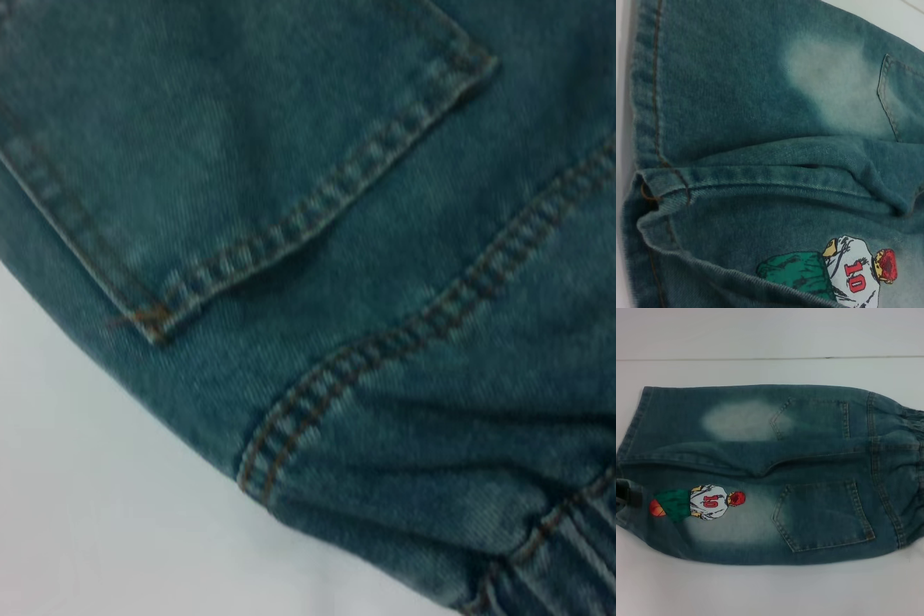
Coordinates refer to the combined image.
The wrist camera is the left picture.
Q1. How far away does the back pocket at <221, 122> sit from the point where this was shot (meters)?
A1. ~0.232 meters

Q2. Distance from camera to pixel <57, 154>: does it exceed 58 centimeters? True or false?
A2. false

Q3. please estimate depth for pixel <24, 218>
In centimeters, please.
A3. ~23.7 centimeters

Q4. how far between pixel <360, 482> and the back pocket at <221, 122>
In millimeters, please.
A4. ~103 millimeters

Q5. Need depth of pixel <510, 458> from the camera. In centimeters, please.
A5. ~20.0 centimeters

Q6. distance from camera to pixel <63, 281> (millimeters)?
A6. ~229 millimeters

